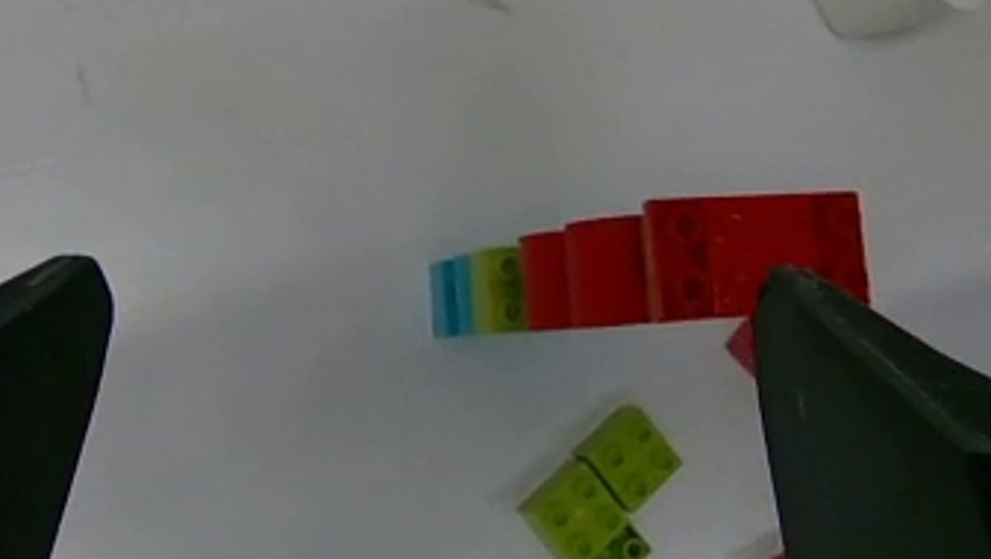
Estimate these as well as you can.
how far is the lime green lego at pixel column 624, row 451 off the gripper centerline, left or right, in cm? Estimate: 7 centimetres right.
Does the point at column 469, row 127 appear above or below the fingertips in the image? In the image, the point at column 469, row 127 is above the fingertips.
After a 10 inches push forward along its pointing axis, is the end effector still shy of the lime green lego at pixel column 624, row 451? No.
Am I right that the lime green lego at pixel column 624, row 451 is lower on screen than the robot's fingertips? Yes.
